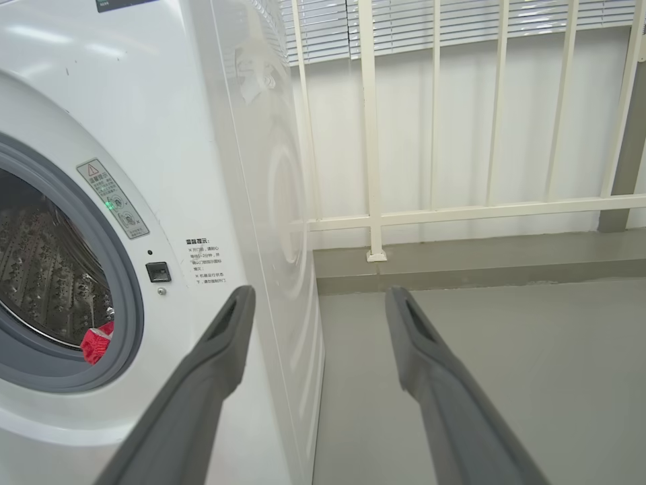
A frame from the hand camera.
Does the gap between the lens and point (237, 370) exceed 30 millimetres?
yes
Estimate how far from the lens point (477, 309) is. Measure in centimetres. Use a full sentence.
The camera sees point (477, 309) at a depth of 106.3 centimetres.
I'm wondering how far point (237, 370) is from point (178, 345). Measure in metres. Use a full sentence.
Going straight from point (178, 345) to point (237, 370) covers 0.334 metres.
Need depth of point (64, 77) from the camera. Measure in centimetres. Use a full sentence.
Seen from the camera, point (64, 77) lies at a depth of 26.4 centimetres.
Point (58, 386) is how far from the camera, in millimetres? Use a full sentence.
Point (58, 386) has a depth from the camera of 413 millimetres.
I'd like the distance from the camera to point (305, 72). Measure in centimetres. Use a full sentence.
The camera sees point (305, 72) at a depth of 124.1 centimetres.
